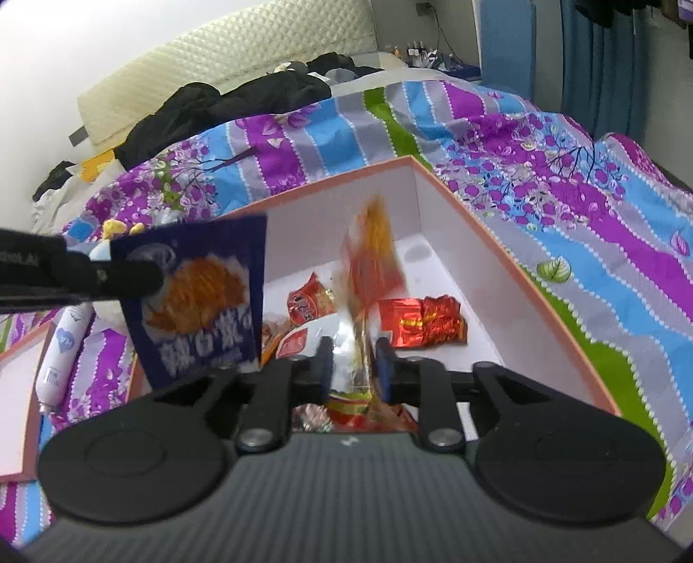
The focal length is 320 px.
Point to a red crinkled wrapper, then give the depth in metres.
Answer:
(425, 323), 0.306 metres

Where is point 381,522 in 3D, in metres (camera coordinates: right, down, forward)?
(0.004, 0.037, 0.035)

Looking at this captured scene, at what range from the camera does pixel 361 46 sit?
5.018 ft

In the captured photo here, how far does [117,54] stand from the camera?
1.18 meters

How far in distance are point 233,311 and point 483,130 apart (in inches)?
22.80

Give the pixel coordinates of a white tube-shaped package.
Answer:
(60,354)

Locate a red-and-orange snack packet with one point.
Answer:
[368,269]

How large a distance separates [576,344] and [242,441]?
0.18 metres

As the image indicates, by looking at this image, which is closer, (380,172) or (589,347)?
(589,347)

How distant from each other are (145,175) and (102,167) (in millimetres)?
1179

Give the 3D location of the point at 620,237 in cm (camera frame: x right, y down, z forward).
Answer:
(37.1, -4.2, 32.7)

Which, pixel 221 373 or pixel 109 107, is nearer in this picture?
pixel 221 373

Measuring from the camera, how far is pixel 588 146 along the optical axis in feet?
1.42

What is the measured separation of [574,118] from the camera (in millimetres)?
1636

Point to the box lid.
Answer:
(17, 389)

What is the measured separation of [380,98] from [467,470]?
69.0 centimetres

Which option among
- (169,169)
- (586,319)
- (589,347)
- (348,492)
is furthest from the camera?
(169,169)

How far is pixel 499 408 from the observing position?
2.48 inches

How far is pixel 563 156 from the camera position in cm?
46.0

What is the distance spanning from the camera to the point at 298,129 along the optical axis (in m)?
0.59

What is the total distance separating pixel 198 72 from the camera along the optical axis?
139.2 centimetres
